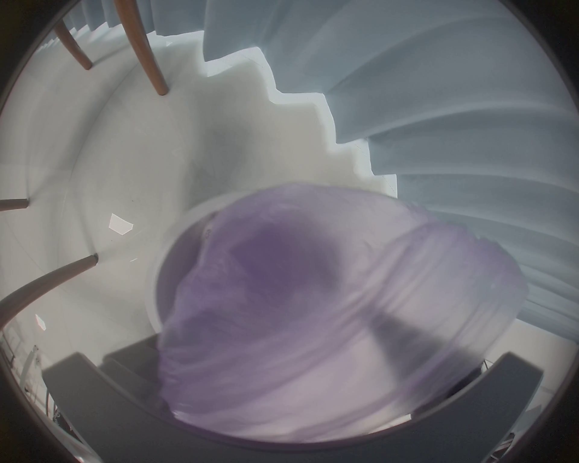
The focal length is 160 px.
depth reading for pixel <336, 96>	0.304 metres
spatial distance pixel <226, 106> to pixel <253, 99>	0.071 metres
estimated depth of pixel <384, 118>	0.240 metres
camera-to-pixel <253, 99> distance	0.307 metres
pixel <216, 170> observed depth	0.312 metres
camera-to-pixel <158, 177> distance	0.261 metres
